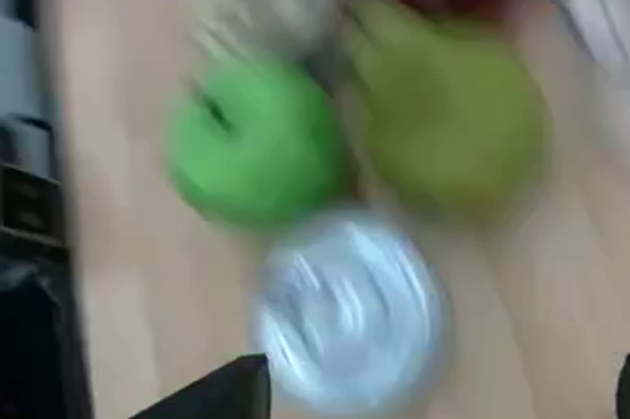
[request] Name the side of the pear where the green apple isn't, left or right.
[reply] right
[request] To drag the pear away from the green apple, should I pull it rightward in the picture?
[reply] yes
